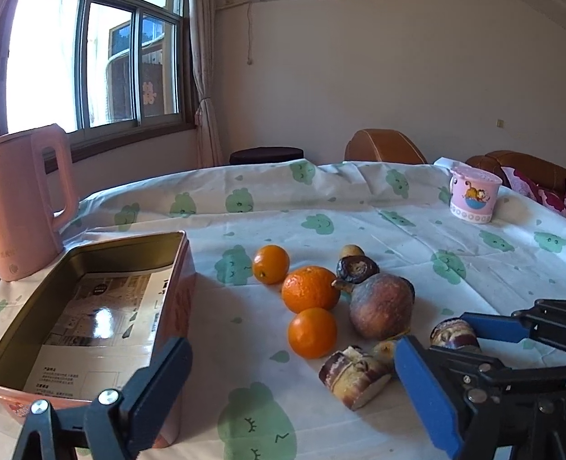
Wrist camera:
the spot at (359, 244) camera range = 12.9 inches
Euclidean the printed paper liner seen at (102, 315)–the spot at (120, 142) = 59.5 inches
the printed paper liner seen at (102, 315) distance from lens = 8.4 inches
